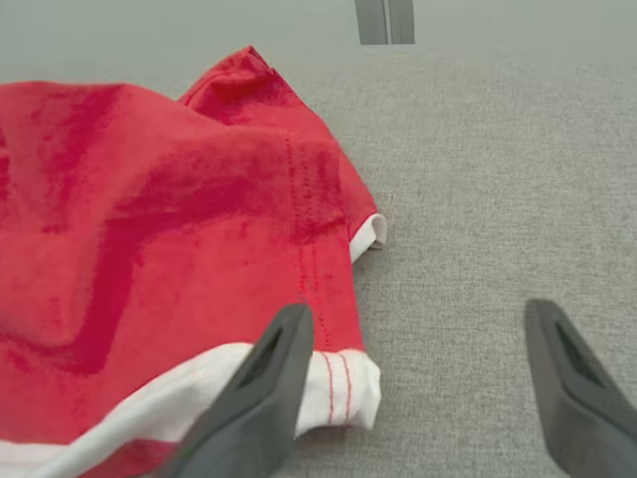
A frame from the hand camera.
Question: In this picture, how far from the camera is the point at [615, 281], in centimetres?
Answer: It's about 18.8 cm away.

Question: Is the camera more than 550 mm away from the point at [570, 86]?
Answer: No.

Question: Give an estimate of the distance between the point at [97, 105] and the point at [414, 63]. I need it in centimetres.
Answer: 22.0 cm

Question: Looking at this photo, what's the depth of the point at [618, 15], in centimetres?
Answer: Its depth is about 62.4 cm.

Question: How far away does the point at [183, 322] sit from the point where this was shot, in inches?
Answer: Estimated at 7.0 in.

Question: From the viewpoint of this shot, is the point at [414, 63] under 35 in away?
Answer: Yes.

